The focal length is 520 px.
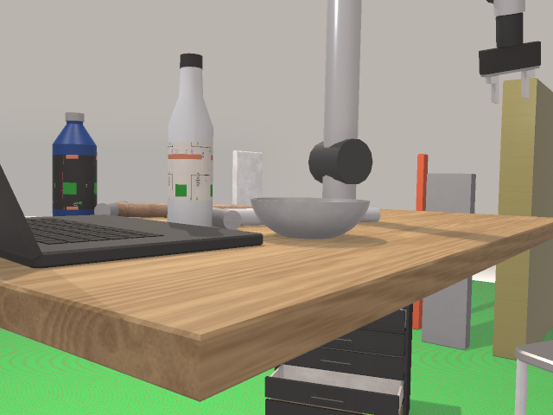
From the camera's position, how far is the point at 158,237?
0.494m

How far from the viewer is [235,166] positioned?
2.859m

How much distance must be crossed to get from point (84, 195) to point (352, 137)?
0.462m

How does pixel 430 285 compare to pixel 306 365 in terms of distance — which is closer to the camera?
pixel 430 285

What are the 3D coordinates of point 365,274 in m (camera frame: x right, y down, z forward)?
(0.066, 0.049, 0.383)

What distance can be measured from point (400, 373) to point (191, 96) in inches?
60.82

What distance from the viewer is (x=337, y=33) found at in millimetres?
895

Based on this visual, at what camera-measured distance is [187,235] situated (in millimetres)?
514

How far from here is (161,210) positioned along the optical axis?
879 millimetres

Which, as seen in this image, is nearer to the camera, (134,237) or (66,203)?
(134,237)

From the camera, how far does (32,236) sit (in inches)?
14.83

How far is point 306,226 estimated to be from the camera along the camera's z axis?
1.914 feet

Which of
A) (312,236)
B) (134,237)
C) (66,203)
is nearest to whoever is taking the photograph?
(134,237)

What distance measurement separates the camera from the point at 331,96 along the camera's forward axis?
0.905 meters

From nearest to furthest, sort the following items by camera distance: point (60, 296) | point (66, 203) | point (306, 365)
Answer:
point (60, 296)
point (66, 203)
point (306, 365)

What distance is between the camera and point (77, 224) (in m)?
0.604

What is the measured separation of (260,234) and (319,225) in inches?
2.99

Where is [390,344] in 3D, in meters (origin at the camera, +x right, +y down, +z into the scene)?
(0.420, 0.502, 1.914)

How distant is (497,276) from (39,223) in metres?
2.577

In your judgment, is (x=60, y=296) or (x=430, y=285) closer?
(x=60, y=296)

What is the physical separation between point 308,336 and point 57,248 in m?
0.222

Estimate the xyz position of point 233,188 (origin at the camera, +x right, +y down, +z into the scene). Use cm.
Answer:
(-23.5, -10.2, 287.2)

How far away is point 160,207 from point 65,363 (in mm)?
1995
